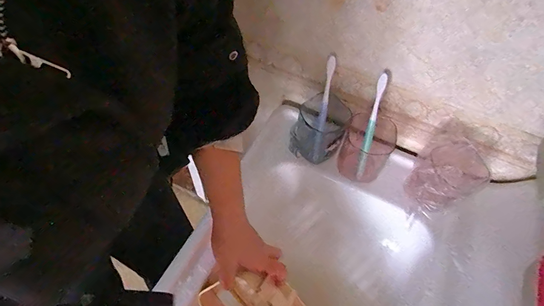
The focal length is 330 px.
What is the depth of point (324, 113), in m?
0.551
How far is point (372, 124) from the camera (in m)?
0.524
